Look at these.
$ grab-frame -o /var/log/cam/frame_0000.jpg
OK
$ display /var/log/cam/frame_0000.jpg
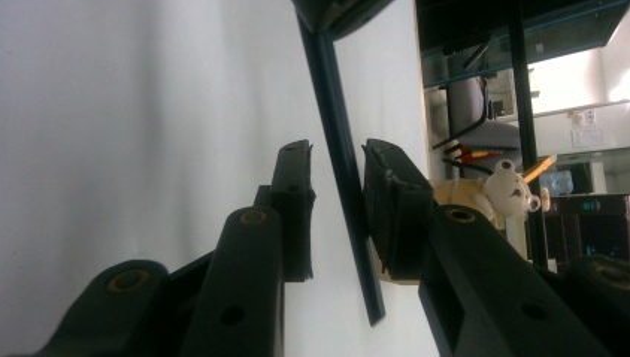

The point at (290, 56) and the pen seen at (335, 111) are eleven centimetres apart.
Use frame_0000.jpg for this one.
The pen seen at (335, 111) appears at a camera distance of eight centimetres.
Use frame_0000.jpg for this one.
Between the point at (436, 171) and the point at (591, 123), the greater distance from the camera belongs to the point at (591, 123).
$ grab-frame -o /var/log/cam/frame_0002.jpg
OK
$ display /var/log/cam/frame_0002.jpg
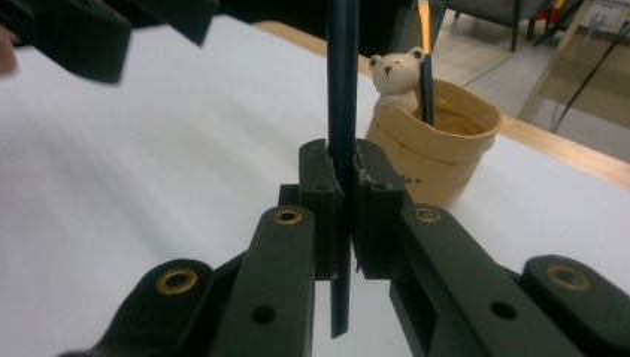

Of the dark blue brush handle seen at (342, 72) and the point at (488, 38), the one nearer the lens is the dark blue brush handle seen at (342, 72).
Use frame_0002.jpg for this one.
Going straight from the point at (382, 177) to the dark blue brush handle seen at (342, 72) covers three centimetres.
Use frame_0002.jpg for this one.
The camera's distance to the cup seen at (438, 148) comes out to nineteen centimetres.
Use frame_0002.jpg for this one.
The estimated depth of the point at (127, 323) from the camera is five centimetres.
